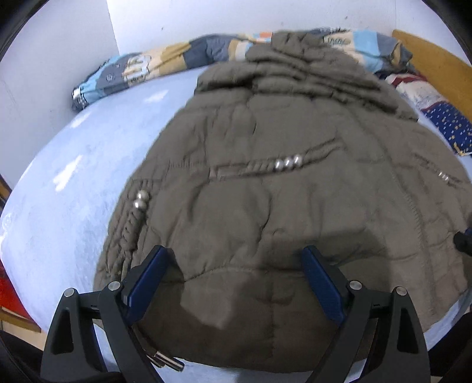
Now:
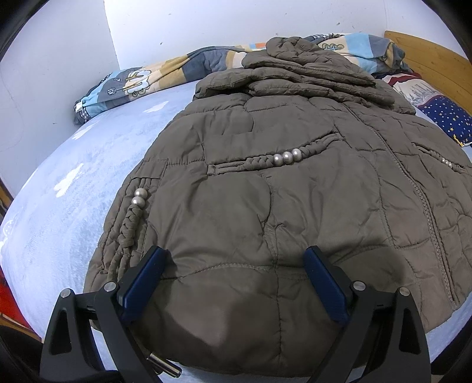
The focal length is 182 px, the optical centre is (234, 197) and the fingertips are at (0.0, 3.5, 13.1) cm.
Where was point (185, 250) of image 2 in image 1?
[186, 252]
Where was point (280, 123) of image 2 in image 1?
[283, 127]
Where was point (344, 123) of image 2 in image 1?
[346, 129]
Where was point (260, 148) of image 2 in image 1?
[262, 153]
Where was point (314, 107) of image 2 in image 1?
[317, 110]
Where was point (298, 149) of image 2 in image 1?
[299, 155]
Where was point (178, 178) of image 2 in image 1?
[180, 182]
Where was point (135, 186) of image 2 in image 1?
[137, 188]
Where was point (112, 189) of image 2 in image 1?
[114, 187]
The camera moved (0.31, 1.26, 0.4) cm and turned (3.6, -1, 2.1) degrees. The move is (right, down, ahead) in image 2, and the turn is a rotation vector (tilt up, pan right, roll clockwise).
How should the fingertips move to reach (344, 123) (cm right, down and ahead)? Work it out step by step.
In image 1: (346, 129)
Lens distortion: too large to triangulate
Depth by eye ≈ 16.4 cm
Right of the camera ≈ 12.3 cm
Down from the camera ≈ -8.3 cm
Offset = (right, down, depth) - fingertips = (12.3, -8.3, 16.4) - (0.0, 3.5, 13.1) = (12.3, -11.8, 3.3) cm
Between the fingers? no
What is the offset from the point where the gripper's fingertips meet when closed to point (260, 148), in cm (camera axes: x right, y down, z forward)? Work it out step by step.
In image 1: (262, 153)
Lens distortion: small
Without the rotation = (262, 153) rotated by (-3.6, 1, -2.1) degrees = (263, 164)
Shift in y = 164 - 148 = 16 px
Pixels from centre = 164 - 197 = -33 px
Depth = (focal length · move down - pixels from centre · move ahead) / shift = (182 · 1.26 - (-33) · 0.4) / 16 = (229.32 - (-13.2)) / 16 = 242.52 / 16 = 15.2 cm
Right of the camera = (x - centre x) · depth / focal length = (260 - 234) · 15.2 / 182 = 2.2 cm
Down from the camera = (y - centre y) · depth / focal length = (148 - 197) · 15.2 / 182 = -4.1 cm
Offset = (right, down, depth) - fingertips = (2.2, -4.1, 15.2) - (0.0, 3.5, 13.1) = (2.2, -7.6, 2.1) cm
Between the fingers? no
